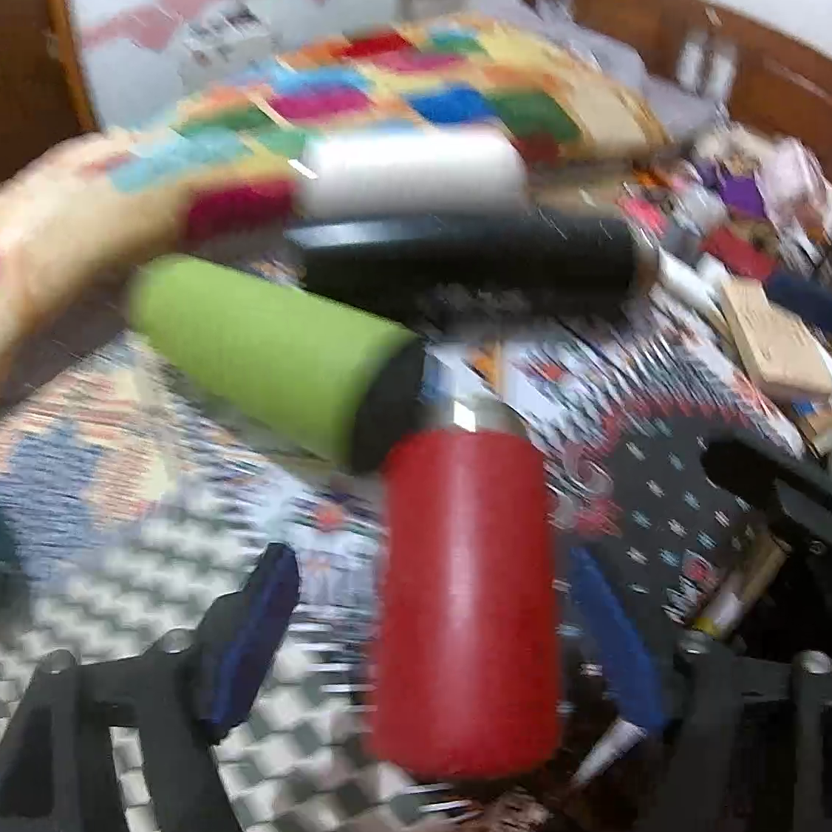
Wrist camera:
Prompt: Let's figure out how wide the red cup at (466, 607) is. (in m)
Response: about 0.047m

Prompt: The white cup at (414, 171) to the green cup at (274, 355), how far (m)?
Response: about 0.148m

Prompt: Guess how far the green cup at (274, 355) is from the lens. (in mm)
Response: about 171mm

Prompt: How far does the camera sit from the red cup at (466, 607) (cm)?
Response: about 10.8cm

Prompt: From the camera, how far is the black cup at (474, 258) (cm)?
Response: about 21.9cm

